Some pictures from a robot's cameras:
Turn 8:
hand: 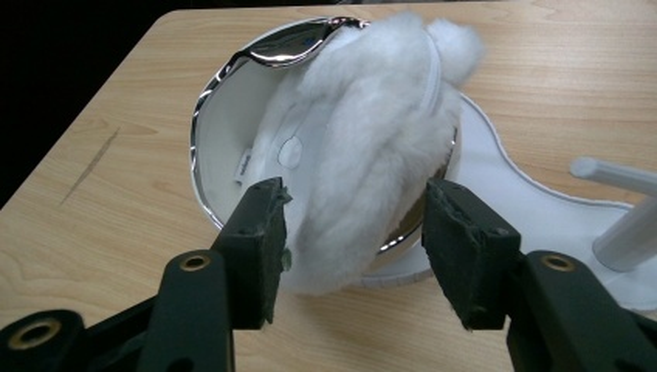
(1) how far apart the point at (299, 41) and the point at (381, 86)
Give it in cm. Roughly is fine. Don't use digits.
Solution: Seven centimetres
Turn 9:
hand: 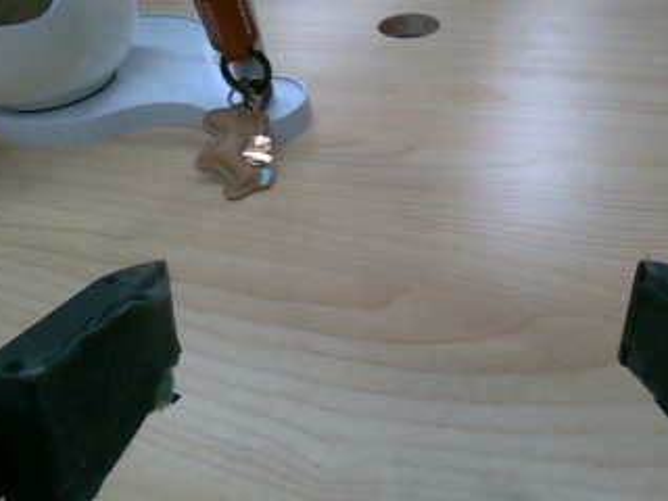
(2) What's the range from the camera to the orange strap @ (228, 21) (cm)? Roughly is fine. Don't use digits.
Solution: Twenty-two centimetres
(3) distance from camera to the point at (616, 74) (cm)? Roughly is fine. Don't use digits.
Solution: Twenty-eight centimetres
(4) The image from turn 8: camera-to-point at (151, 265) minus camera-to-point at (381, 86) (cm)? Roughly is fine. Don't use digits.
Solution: Fifteen centimetres
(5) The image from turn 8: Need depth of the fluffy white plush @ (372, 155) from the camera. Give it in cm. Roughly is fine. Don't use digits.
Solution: Ten centimetres
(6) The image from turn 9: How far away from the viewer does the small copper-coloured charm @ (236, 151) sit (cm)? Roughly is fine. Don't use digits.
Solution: Twenty-four centimetres
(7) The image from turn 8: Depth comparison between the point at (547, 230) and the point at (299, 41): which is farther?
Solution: The point at (547, 230)
